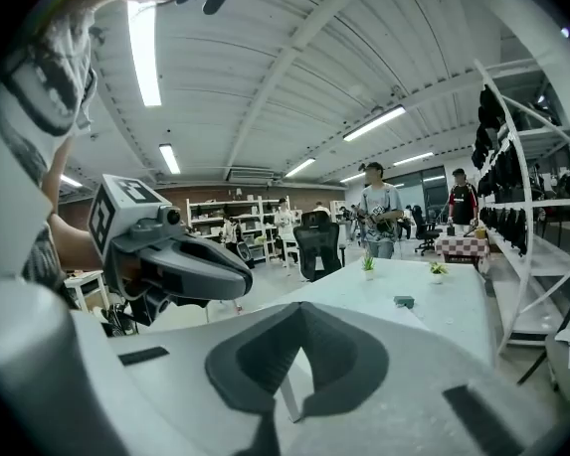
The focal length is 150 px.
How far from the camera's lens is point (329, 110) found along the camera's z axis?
2.161 metres

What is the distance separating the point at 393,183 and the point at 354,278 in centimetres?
602.5

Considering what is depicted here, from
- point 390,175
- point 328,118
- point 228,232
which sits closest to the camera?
point 328,118

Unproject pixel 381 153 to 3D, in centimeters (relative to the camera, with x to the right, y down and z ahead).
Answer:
(295.8, -234.8, 380.1)

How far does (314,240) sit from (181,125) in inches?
114.64

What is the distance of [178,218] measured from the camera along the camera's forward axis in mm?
162

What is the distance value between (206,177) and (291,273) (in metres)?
3.862

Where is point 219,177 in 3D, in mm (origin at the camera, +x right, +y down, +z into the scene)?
(-2140, -1630, 4552)

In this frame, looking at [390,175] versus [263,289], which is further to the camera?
[390,175]

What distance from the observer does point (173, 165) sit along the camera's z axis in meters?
2.654

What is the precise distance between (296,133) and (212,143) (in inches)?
71.58

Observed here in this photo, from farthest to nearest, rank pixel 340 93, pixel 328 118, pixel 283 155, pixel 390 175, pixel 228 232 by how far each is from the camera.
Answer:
pixel 390 175
pixel 283 155
pixel 228 232
pixel 328 118
pixel 340 93

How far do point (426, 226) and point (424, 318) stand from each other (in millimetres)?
4154

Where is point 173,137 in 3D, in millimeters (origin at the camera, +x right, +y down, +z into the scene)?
(-2172, -1716, 2283)

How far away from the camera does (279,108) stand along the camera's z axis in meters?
2.091

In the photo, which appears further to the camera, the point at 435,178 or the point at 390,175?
the point at 390,175

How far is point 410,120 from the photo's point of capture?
6.902 feet

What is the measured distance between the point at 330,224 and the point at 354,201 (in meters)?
4.271

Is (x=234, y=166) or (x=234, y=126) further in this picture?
(x=234, y=166)

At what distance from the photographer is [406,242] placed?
4051 mm

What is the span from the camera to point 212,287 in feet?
0.371

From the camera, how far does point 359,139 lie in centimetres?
312.0

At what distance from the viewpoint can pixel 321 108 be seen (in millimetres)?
2116
